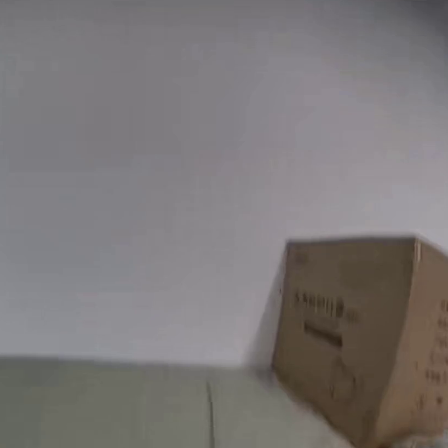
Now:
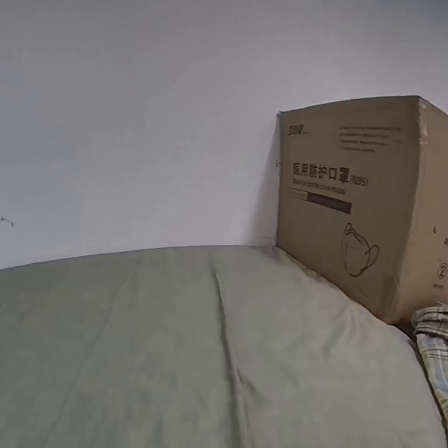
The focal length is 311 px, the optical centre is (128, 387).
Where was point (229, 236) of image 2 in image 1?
[228, 356]
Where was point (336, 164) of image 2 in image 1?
[333, 297]
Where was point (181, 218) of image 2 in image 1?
[186, 336]
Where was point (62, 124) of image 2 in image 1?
[92, 229]
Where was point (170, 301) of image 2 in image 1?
[167, 423]
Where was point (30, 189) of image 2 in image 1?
[53, 286]
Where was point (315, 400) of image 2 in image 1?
out of view
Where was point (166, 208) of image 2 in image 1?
[174, 325]
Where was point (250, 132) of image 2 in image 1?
[260, 259]
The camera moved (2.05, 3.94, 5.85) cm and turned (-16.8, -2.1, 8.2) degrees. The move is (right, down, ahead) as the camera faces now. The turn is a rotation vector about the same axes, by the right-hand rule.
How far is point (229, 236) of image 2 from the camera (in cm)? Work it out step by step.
In image 1: (228, 356)
Lens distortion: too large to triangulate
Depth ≈ 96.1 cm
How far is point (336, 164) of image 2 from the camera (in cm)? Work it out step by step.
In image 1: (333, 297)
Lens distortion: too large to triangulate
Depth ≈ 53.2 cm
